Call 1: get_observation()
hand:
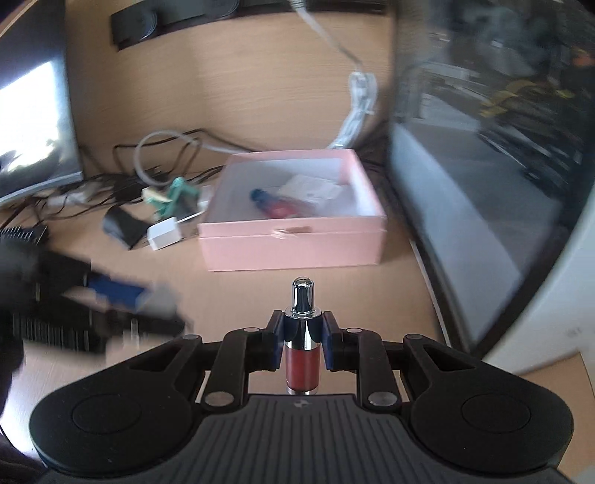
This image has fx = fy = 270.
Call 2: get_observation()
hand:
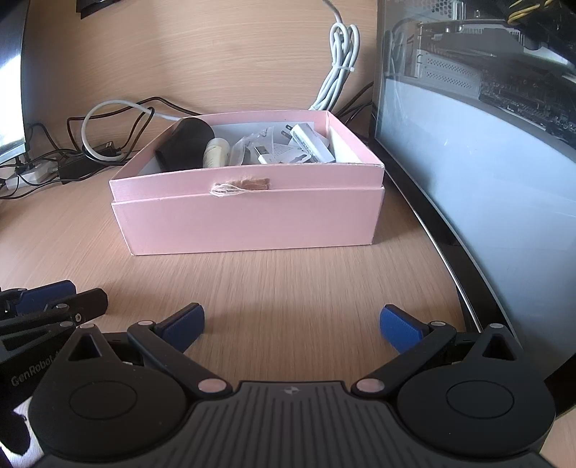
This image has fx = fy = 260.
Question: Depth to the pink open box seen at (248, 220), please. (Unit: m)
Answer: 0.185

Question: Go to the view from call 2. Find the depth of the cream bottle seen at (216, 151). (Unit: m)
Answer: 0.241

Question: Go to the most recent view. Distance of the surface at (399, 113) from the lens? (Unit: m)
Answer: 0.250

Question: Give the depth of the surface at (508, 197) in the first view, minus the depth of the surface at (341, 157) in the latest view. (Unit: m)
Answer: -0.134

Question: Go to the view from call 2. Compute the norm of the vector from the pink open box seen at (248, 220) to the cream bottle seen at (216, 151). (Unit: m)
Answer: 0.101

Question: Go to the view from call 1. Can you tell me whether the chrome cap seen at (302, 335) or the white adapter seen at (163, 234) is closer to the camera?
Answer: chrome cap

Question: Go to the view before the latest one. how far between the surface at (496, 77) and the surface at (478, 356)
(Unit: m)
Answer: 0.208

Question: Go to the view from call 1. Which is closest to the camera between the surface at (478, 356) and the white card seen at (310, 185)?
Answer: surface at (478, 356)

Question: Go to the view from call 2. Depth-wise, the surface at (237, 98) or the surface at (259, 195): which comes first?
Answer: surface at (259, 195)

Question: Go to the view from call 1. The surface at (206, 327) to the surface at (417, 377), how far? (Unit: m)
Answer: 0.240

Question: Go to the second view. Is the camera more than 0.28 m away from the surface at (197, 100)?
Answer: Yes

